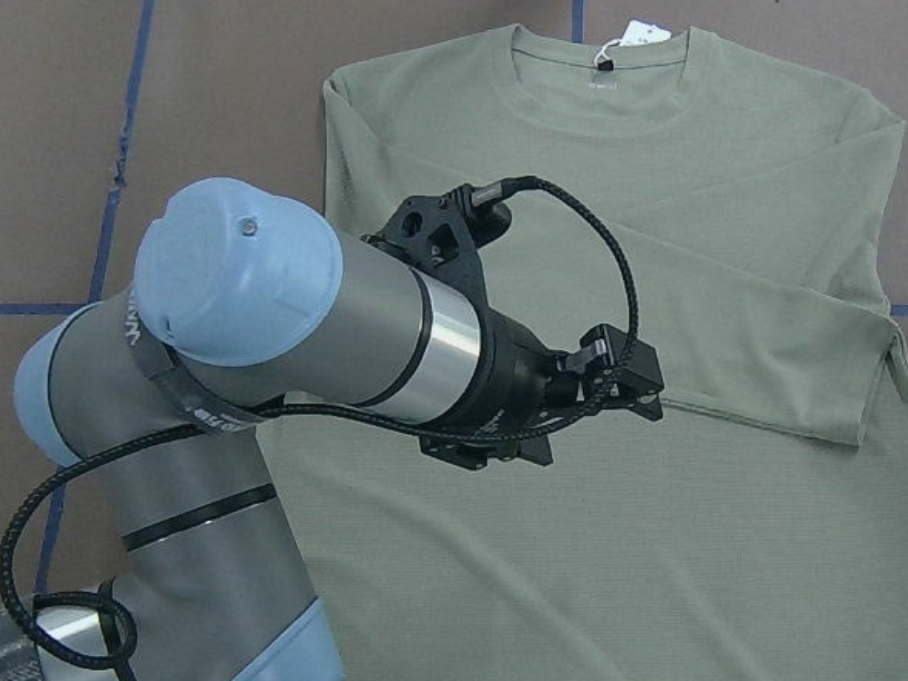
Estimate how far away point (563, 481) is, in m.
0.842
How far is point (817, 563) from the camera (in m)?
0.822
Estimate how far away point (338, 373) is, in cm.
48.4
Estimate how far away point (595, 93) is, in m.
0.977
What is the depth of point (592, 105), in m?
0.974
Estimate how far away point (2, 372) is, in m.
0.871
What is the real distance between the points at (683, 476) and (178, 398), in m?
0.447
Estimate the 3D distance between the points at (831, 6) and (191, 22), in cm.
59.4
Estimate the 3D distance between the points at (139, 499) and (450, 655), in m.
0.343
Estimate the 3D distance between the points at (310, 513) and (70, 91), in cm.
47.4
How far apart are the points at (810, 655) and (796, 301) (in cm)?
28.8
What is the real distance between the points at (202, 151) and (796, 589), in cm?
63.1
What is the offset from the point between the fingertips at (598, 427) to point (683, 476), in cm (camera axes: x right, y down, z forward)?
6.6, 3.7, 14.2
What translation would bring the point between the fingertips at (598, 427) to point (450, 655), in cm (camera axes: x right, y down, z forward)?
-10.9, 16.7, 8.8
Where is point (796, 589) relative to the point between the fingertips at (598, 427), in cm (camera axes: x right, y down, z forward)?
14.9, 12.1, 10.7
